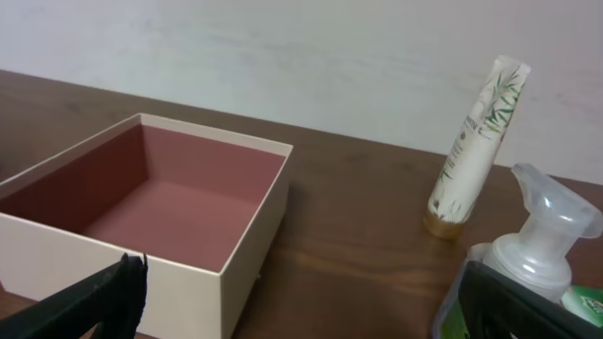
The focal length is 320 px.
<question>Which is at less depth: the spot at pixel (356, 14) or the spot at pixel (443, 330)?</question>
<answer>the spot at pixel (443, 330)</answer>
<question>the spot at pixel (364, 38) further from lens than the spot at pixel (171, 89)
Answer yes or no.</question>
<answer>no</answer>
<question>Range to the spot at pixel (104, 64)?</question>
<answer>63.4 cm</answer>
<question>Which sits further from the lens, the spot at pixel (104, 219) or the spot at pixel (546, 253)?</question>
<answer>the spot at pixel (104, 219)</answer>
<question>Could you tell me how far apart the spot at pixel (443, 330) and the spot at pixel (546, 253) really are?</question>
<answer>10.0 cm</answer>
<question>The spot at pixel (104, 64) to the spot at pixel (171, 89), how far?</question>
<answer>14.6 cm</answer>
<question>how far the spot at pixel (356, 14) from the spot at pixel (104, 219)</question>
<answer>45.2 cm</answer>
